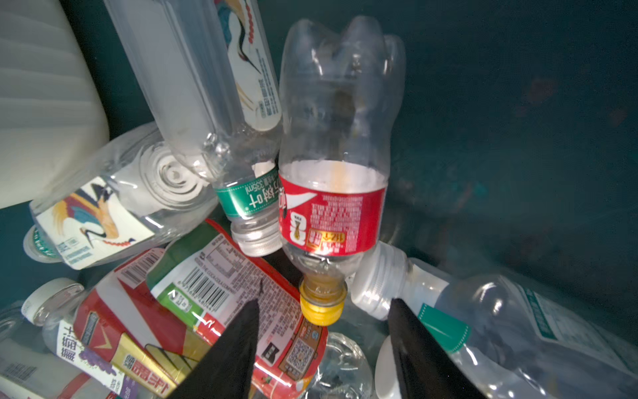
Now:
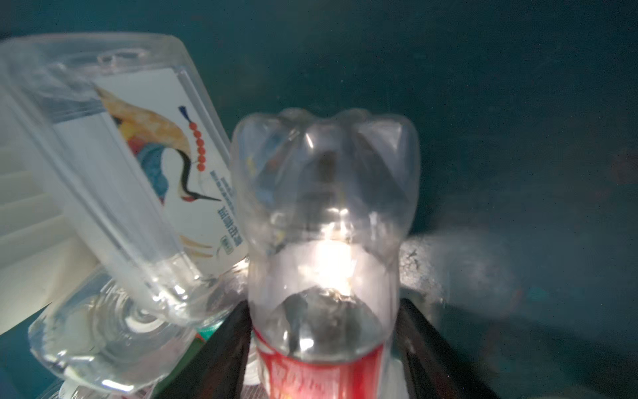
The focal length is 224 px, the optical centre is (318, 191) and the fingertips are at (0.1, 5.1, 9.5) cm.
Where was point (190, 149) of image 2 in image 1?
[245, 23]
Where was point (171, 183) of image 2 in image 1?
[233, 39]
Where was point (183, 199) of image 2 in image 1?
[239, 56]
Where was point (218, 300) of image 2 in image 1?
[251, 155]
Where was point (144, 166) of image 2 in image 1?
[219, 15]
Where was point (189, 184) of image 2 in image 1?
[243, 47]
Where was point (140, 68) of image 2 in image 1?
out of view
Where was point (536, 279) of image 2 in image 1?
[478, 180]
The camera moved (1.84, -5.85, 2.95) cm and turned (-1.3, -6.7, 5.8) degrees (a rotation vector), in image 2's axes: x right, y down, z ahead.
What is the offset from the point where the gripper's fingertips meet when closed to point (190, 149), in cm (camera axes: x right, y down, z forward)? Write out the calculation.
Match in image 1: (245, 23)
Lens distortion: small, but non-square pixels can throw off triangulation
Depth by eye ≈ 8.9 cm
Right of the camera ≈ -5.1 cm
Down from the camera ≈ -1.5 cm
From the fingertips = (right, down, depth) − fingertips = (-5.1, -1.5, 8.9) − (0.1, 5.1, 9.5) = (-5.2, -6.6, -0.6) cm
If I closed now, would that point be between the fingertips? no
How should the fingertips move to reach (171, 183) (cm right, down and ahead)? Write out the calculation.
Match in image 1: (233, 39)
Lens distortion: small, but non-square pixels can throw off triangulation
Depth by eye ≈ 8.4 cm
Right of the camera = (x − centre x) × depth ÷ focal length = (171 − 318) × 8.4 ÷ 224 = -5.5 cm
Down from the camera = (y − centre y) × depth ÷ focal length = (183 − 191) × 8.4 ÷ 224 = -0.3 cm
From the fingertips = (right, down, depth) − fingertips = (-5.5, -0.3, 8.4) − (0.1, 5.1, 9.5) = (-5.6, -5.4, -1.1) cm
If I closed now, would that point be between the fingertips? no
